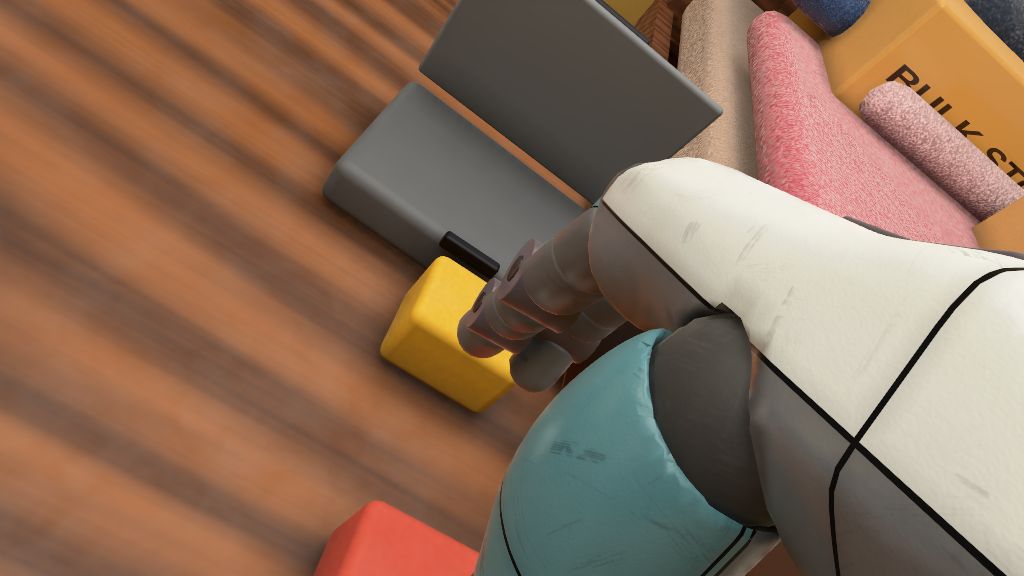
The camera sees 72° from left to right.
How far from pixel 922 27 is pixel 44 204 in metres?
1.412

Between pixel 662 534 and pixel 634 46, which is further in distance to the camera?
pixel 634 46

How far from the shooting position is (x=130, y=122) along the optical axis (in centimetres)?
49.0

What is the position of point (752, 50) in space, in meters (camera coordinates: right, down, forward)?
(0.506, -0.500, 1.491)

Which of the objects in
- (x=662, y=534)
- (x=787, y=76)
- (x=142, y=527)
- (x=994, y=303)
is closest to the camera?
(x=994, y=303)

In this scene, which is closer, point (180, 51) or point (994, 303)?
point (994, 303)

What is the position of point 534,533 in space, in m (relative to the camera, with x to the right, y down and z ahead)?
(0.003, 0.036, 0.104)

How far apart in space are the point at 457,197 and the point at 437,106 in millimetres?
106

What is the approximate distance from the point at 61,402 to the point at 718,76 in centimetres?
150.0

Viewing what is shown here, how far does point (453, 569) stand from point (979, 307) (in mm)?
345

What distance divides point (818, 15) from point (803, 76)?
254 mm

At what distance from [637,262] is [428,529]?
0.294 meters

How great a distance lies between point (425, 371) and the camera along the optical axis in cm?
49.3

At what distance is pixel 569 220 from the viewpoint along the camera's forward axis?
0.648 m

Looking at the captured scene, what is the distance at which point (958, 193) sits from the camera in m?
1.468

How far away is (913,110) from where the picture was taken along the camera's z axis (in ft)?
4.512

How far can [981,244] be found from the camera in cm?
139.5

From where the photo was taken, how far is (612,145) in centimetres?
61.8

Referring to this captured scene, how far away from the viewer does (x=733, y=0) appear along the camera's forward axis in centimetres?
196.0

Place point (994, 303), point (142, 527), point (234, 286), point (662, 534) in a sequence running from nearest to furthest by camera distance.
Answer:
point (994, 303), point (662, 534), point (142, 527), point (234, 286)

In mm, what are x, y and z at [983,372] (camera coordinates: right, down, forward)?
(46, 8, 69)

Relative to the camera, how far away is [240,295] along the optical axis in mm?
464

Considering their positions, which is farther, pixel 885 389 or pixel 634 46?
pixel 634 46
